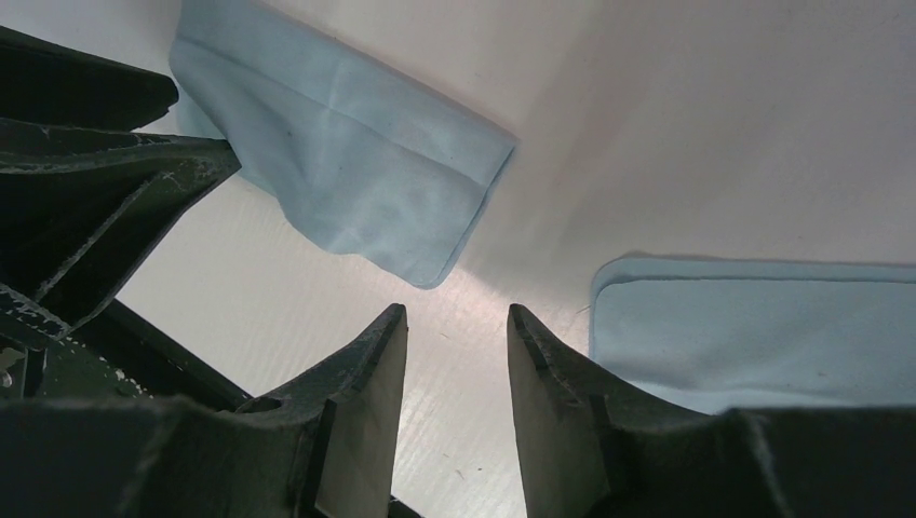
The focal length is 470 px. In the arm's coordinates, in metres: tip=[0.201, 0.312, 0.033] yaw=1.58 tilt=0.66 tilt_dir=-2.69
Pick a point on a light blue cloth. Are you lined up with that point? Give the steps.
Light blue cloth: pixel (376, 161)
Where the gripper would land if lowered straight down: (479, 284)
Error right in the picture ≈ -0.041 m
Error up in the picture ≈ 0.043 m
Picture right, in the arm's axes = (cos(yaw), sin(yaw)) = (cos(1.58), sin(1.58)) = (-0.009, 1.000)
Picture up, in the arm's axes = (-sin(yaw), cos(yaw)) = (-1.000, -0.009)
Move = error right × picture right + error up × picture up = -0.041 × (-0.009, 1.000) + 0.043 × (-1.000, -0.009) = (-0.043, -0.041) m
Target = tip + move = (0.201, 0.312) + (-0.043, -0.041) = (0.158, 0.271) m
Length of the move = √((-0.043)² + (-0.041)²) = 0.059 m
Lined up (within 0.02 m)? 0.059 ≥ 0.02, so no
